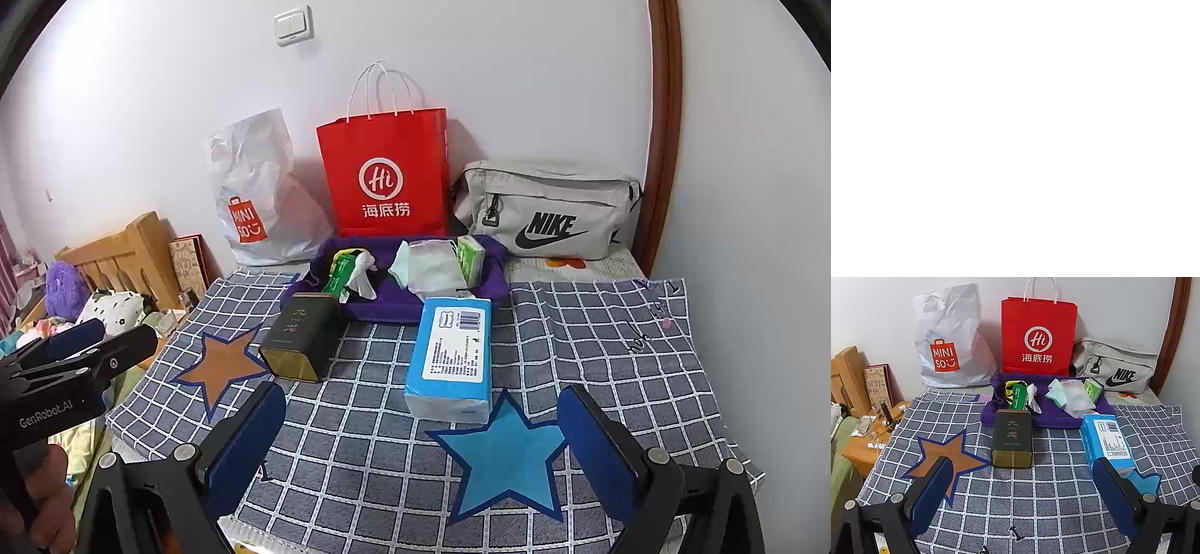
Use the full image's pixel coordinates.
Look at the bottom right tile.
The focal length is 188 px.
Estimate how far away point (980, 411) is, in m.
0.507
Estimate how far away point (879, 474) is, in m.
0.310
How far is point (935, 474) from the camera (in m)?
0.086
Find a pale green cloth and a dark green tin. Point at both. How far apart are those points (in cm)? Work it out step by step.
Pale green cloth: pixel (1055, 394), depth ≈ 52.2 cm
Dark green tin: pixel (1013, 438), depth ≈ 36.2 cm
Difference across the image ≈ 14.7 cm
Depth difference = 52.2 - 36.2 = 16.0 cm
Straight-line distance = √(difference across the image² + depth difference²) = √(14.7² + 16.0²) = 21.7 cm
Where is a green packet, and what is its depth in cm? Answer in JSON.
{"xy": [1018, 395], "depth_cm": 51.7}
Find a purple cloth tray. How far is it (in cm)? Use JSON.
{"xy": [1047, 420], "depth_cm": 45.5}
